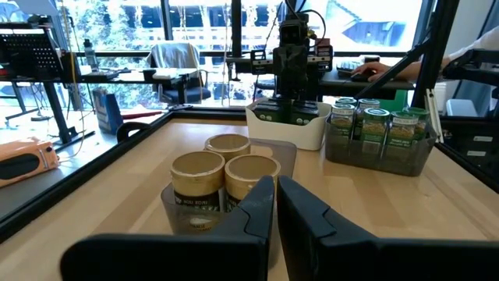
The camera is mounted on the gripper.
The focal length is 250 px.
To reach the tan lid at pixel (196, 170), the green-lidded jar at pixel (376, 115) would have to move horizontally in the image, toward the left.
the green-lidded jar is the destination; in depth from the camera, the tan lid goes farther
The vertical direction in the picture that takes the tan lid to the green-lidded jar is up.
